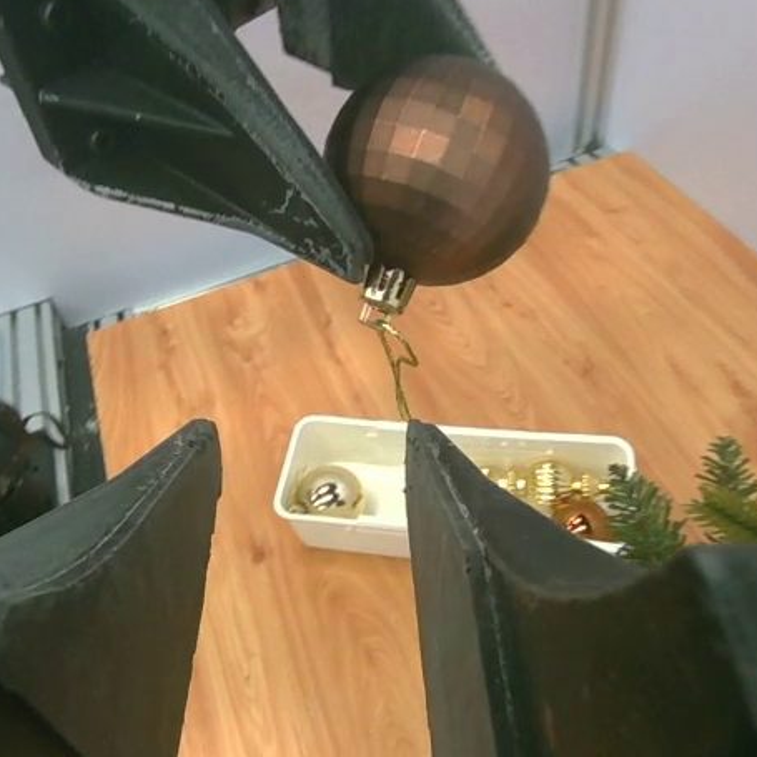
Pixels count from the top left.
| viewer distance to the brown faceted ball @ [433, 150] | 0.132 m |
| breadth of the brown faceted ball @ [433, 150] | 0.038 m |
